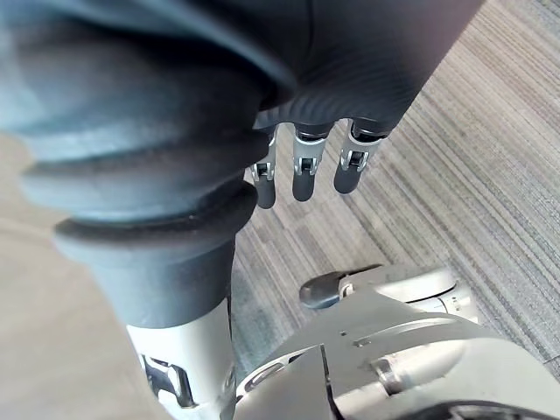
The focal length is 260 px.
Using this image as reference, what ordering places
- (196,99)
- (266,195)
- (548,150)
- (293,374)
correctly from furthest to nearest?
(548,150) > (266,195) > (293,374) > (196,99)

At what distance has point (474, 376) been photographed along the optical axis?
76 mm

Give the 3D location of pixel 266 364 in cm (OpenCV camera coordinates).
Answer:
(-0.4, 7.4, 13.7)

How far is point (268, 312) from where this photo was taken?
22.67 inches

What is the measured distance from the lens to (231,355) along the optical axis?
0.079 m

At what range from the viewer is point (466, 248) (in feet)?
1.574

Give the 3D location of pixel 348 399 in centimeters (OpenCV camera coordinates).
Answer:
(2.3, 5.4, 8.0)

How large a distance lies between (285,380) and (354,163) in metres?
0.122

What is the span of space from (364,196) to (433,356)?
19.60 inches

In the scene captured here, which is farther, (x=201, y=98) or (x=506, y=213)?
(x=506, y=213)

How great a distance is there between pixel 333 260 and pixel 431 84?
42.0 centimetres

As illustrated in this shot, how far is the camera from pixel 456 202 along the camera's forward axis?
0.497m

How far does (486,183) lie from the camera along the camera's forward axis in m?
0.486

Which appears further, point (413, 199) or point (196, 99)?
point (413, 199)

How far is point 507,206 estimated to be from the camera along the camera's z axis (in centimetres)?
47.0

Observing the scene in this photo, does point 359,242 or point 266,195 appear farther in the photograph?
point 359,242

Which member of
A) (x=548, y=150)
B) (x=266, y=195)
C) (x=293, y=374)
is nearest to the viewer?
(x=293, y=374)

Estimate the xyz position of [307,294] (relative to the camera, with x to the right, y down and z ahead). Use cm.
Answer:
(7.0, 15.1, 54.4)

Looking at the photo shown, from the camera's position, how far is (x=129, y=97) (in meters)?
0.041

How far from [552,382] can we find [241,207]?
0.108 metres

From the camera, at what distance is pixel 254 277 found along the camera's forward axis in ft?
1.963

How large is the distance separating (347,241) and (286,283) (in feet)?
0.523

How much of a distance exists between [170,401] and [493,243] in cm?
58.1
